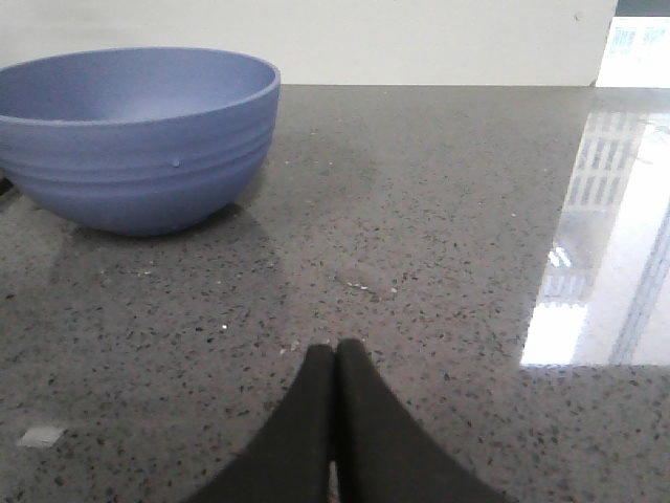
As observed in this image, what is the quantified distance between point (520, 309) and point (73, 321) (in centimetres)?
18.8

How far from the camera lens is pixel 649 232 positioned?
0.29 m

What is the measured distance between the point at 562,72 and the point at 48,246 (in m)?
0.50

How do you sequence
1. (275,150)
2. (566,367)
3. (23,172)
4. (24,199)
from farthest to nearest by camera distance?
(275,150) > (24,199) > (23,172) > (566,367)

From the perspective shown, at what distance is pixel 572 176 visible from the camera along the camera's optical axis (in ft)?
1.14

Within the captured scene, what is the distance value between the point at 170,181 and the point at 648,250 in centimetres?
24.0

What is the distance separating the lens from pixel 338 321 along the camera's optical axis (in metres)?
0.21

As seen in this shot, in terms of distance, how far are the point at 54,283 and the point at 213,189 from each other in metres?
0.08

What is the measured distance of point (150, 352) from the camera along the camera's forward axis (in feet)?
0.65

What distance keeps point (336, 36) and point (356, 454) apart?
1.639 feet

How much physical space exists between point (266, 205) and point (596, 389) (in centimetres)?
19.3

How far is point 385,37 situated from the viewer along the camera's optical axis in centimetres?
51.5

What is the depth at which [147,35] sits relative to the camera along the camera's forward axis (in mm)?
514

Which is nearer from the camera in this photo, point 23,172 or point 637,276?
point 23,172

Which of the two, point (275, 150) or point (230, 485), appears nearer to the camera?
point (230, 485)

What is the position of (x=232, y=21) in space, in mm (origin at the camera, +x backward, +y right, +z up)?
(-507, -104, 215)

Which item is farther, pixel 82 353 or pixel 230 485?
pixel 82 353

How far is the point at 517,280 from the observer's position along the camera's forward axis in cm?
24.3

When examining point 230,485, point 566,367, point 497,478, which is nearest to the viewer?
point 230,485

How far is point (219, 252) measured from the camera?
25.8 centimetres

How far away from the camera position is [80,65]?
306 millimetres

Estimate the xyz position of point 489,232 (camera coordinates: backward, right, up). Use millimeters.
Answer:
(-281, 82, 5)

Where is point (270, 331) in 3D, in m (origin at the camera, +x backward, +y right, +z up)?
(-0.209, -0.028, -0.037)
